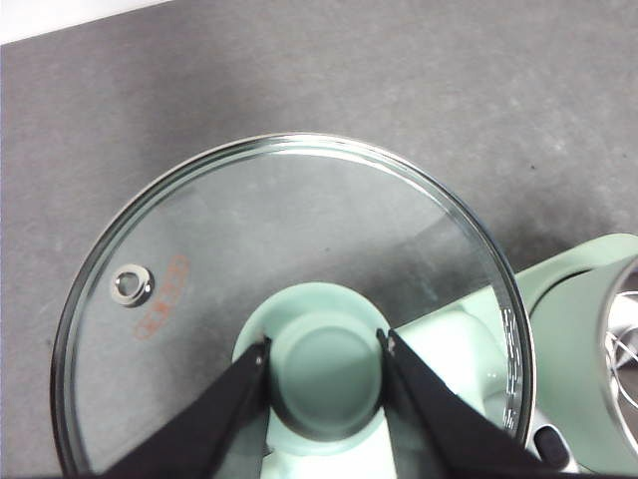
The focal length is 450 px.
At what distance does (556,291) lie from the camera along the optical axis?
343mm

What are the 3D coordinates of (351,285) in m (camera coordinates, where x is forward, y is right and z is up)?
(0.396, 0.022, -0.040)

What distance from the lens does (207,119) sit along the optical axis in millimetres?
419

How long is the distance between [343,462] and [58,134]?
367mm

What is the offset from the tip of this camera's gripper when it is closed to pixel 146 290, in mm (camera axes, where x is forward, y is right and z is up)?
(41, -66, 11)

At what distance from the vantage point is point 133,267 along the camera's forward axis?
0.151 meters

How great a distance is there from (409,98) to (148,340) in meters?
0.327

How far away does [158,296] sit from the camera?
179mm

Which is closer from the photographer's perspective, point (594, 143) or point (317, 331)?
point (317, 331)

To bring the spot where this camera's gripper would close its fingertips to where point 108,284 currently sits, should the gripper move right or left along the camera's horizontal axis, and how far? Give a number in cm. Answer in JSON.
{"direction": "left", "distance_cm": 7.2}

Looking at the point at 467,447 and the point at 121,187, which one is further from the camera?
the point at 121,187

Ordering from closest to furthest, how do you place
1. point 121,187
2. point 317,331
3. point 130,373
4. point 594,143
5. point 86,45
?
point 317,331 < point 130,373 < point 121,187 < point 86,45 < point 594,143

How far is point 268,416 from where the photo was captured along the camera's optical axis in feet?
0.369

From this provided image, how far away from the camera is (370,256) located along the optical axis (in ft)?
1.327

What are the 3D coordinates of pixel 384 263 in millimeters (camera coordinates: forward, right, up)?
(405, 52, -21)

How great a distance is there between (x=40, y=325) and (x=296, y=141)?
0.306m

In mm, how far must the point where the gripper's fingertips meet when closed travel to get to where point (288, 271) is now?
270

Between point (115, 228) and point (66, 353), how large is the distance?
0.137 ft

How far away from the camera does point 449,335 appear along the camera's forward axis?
30.6 centimetres

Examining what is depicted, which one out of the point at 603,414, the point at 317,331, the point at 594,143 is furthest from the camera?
the point at 594,143

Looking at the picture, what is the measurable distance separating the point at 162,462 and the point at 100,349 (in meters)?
0.328

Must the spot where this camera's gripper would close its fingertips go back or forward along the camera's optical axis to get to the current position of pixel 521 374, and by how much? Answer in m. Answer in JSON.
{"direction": "forward", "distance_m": 0.034}

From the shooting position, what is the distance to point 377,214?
0.416 m

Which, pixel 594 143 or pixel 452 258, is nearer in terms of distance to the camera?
pixel 452 258

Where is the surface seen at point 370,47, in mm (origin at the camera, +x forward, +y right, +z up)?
(463, 45, 196)

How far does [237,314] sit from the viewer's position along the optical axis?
37.7 cm

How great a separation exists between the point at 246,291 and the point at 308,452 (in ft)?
0.916
